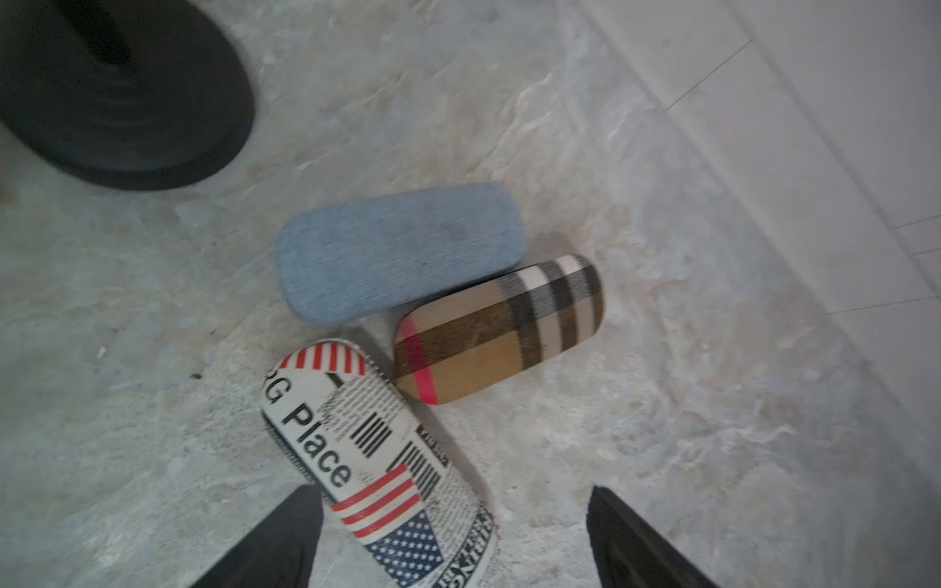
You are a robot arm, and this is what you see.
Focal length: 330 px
Would the gripper be moving away from the blue fabric case at (403, 253) if it shifted to the right? Reply YES or NO.
YES
Tell me if the gripper is on the right or left side of the newsprint case at (377, 457) as shown in the photo.
Right
is the blue fabric case at (403, 253) down or up from the newsprint case at (377, 457) in the photo? one word answer
Up
